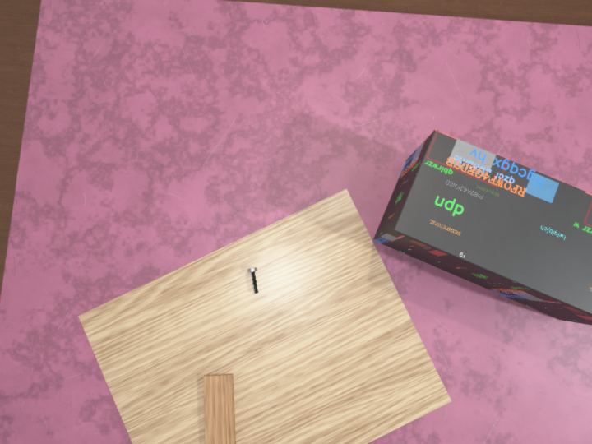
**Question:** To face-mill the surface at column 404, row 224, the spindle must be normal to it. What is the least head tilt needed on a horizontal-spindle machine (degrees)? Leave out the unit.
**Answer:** 90

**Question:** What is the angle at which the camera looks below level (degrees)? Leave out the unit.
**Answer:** 84

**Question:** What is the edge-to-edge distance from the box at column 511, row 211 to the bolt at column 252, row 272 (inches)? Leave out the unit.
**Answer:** 5.7

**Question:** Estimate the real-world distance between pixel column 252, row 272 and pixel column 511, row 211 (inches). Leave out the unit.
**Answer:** 11.6

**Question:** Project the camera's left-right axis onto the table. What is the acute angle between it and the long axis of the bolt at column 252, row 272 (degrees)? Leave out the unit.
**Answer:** 79

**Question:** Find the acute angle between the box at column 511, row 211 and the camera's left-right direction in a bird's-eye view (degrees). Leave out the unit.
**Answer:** 23

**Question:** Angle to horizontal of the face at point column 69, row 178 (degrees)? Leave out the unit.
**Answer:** 0

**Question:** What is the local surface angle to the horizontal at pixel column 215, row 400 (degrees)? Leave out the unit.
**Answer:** 0

